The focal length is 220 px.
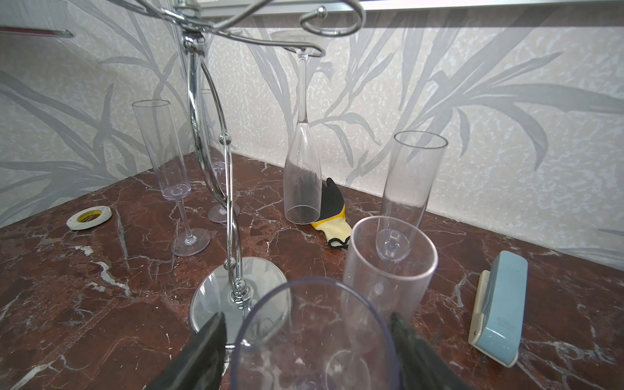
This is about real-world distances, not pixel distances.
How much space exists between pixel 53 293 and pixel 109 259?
76 mm

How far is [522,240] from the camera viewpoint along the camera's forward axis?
49.0 cm

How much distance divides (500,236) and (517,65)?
307 millimetres

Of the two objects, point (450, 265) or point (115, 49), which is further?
point (115, 49)

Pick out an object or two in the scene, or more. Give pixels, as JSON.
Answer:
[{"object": "standing glass", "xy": [314, 351]}, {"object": "wine glass", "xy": [302, 162]}]

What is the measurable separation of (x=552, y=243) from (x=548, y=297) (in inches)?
7.48

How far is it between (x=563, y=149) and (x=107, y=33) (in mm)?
1047

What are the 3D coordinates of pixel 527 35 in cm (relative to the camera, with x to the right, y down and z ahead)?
(37.3, -25.2, 36.5)

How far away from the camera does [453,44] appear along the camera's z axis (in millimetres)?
415

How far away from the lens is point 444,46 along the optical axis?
423 millimetres

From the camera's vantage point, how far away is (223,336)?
0.083 metres

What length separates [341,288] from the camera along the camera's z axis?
0.090 m

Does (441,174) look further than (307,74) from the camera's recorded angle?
No

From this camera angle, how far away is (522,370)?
0.271 m

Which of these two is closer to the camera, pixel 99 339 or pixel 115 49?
pixel 99 339

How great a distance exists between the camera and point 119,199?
0.549 m

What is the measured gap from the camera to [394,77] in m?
0.487

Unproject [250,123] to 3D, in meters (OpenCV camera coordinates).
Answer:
(-0.183, -0.233, 0.749)
